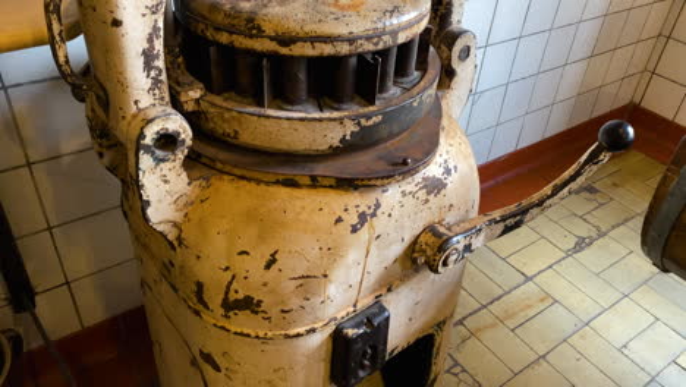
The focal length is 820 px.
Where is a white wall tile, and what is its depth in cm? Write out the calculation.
Location: (75, 186)
Opposite edges: (38, 186), (119, 188)
Size in the image = sqrt((119 - 38)^2 + (188 - 186)^2) = 81 px
True size: about 14.0 cm
Depth = focal length * true size / size in the image = 820 * 14.0 / 81 = 141.7 cm
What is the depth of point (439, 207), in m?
1.007
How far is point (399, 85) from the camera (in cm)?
98.2
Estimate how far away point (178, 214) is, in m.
0.917
